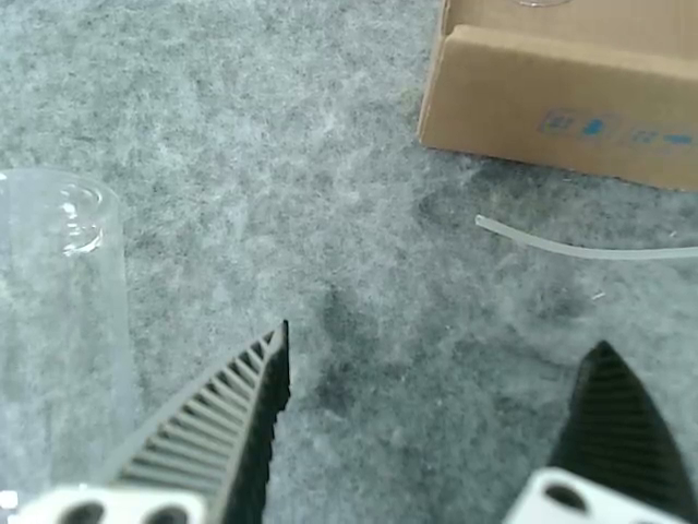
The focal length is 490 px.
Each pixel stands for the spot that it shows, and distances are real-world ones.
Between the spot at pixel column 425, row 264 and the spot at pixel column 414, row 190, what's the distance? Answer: about 2.4cm
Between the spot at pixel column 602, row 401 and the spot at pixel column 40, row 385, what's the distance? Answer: about 15.1cm
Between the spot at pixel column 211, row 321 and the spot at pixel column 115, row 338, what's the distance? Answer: about 2.9cm
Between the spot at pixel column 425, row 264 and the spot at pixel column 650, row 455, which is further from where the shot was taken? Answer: the spot at pixel column 425, row 264
